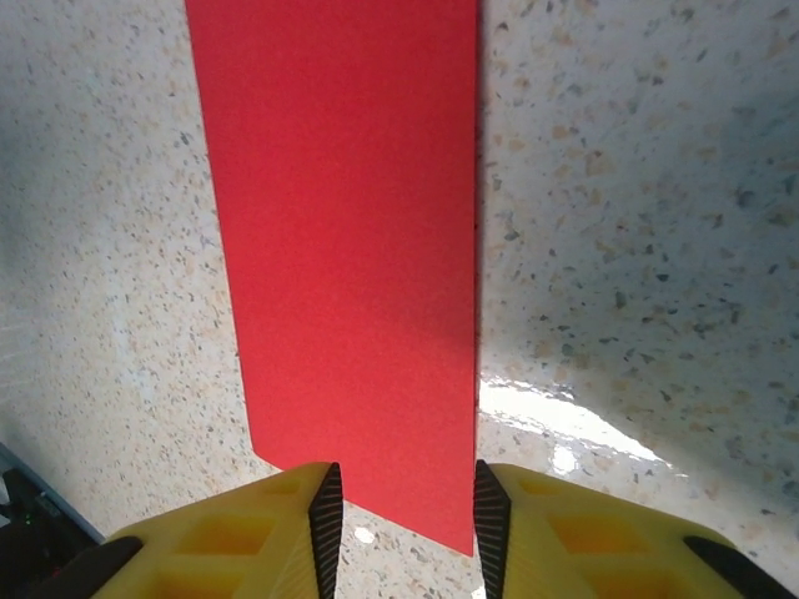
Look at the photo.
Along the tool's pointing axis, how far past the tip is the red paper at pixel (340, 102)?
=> 70 mm
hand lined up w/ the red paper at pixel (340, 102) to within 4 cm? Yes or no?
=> no
